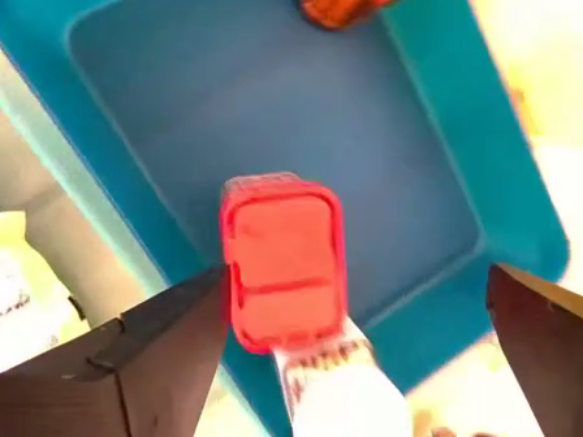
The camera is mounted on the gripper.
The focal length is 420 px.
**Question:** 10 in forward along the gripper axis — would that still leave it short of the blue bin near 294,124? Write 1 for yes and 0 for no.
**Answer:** 0

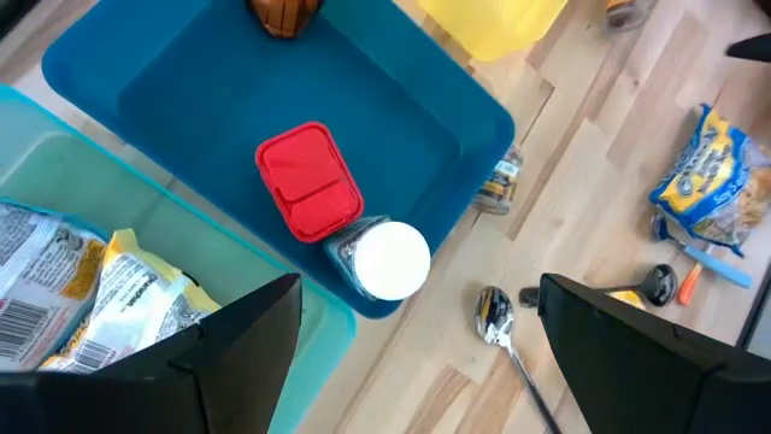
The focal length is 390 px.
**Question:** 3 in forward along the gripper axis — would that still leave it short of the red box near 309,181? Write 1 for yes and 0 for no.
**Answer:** 1

